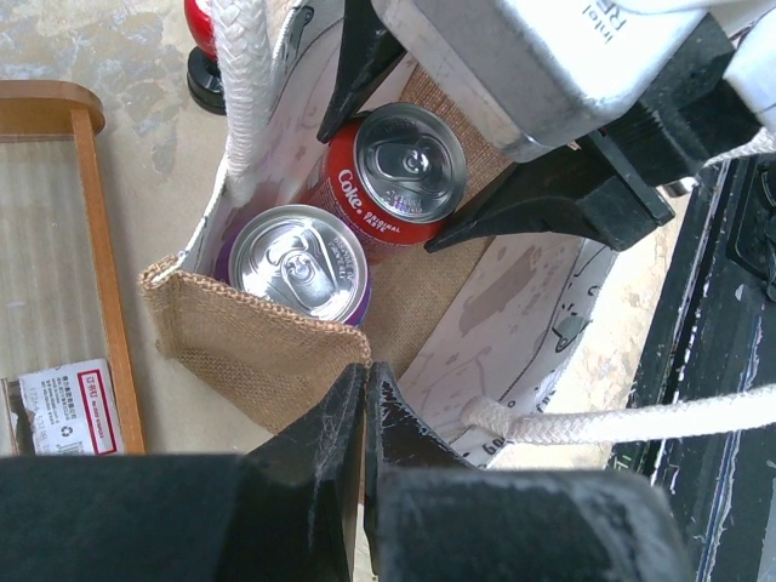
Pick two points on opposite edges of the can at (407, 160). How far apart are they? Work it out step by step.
True size ≈ 6.3 cm
Edges: (348, 226), (443, 122)
Size in pixels = √((443 - 348)² + (226 - 122)²) = 141 px
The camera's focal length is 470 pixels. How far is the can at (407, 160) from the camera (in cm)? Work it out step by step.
Depth = focal length × true size / size in pixels = 470 × 6.3 / 141 = 21.0 cm
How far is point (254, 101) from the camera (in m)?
0.10
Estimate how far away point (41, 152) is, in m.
0.27
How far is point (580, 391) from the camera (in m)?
0.35
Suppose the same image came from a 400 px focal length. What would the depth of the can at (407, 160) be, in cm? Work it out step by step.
Depth = focal length × true size / size in pixels = 400 × 6.3 / 141 = 17.9 cm
